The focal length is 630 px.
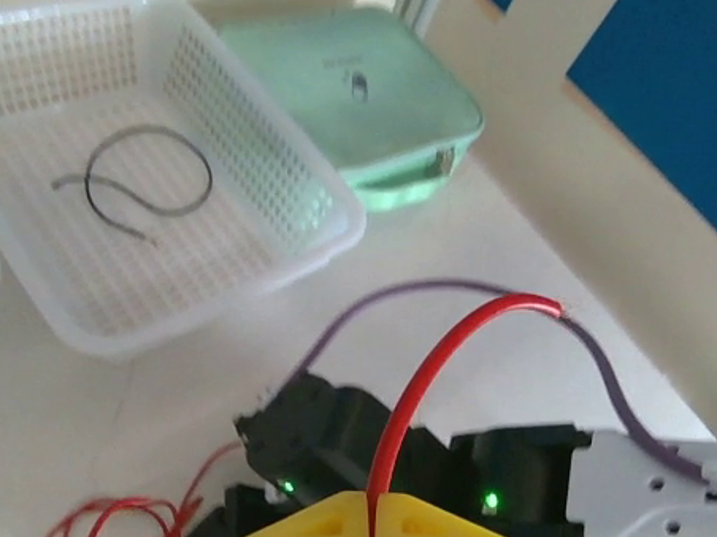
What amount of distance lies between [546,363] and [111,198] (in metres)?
0.46

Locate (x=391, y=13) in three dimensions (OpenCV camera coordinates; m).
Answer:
(0.039, -0.304, 0.757)

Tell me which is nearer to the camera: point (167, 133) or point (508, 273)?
point (167, 133)

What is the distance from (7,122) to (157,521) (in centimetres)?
39.9

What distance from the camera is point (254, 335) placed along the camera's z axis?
55.6cm

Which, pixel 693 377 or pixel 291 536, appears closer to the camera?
pixel 291 536

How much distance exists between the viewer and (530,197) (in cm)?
82.7

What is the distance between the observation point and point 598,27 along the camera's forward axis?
2.246ft

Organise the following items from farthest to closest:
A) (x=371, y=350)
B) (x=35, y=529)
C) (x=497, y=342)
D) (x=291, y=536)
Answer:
1. (x=497, y=342)
2. (x=371, y=350)
3. (x=35, y=529)
4. (x=291, y=536)

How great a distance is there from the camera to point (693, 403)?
2.402ft

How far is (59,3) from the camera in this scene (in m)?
0.57

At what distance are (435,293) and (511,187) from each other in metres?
0.27

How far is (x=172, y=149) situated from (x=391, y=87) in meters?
0.24

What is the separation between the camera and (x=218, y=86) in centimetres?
61.1

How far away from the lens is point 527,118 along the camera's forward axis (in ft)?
2.60

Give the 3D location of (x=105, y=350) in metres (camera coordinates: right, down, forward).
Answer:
(-0.163, 0.053, 0.400)

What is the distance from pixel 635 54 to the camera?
66.3 cm

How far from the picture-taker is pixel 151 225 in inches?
22.82

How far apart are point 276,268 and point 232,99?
0.21 meters

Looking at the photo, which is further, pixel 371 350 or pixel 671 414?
pixel 671 414

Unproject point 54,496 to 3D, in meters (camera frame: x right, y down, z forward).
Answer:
(-0.215, 0.162, 0.433)

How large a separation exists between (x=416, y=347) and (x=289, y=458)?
0.33 metres

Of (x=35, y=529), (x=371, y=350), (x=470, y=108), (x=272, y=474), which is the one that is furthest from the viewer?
(x=470, y=108)
